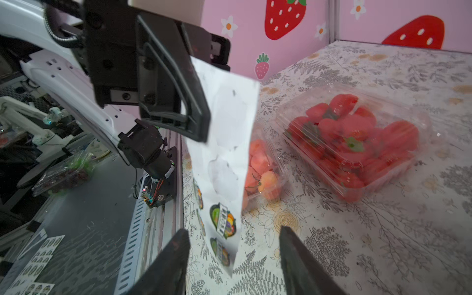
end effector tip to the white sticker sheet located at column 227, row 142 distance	5.8 cm
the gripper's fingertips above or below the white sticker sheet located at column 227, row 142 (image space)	below
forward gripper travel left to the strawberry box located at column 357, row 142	15.8 cm
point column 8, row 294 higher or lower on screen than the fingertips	lower
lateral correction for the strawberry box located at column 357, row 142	right
